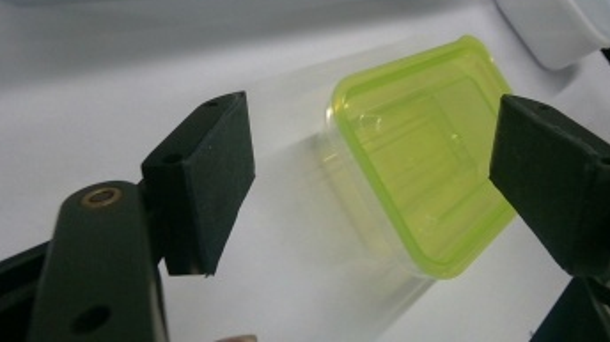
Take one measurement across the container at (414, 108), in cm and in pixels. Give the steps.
True size: about 11.5 cm
Edge pixels: (397, 61), (466, 264)
Apparent size = sqrt((466 - 397)^2 + (264 - 61)^2) = 214 px
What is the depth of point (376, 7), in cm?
31.2
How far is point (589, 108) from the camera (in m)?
0.44
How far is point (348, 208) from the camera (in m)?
0.22
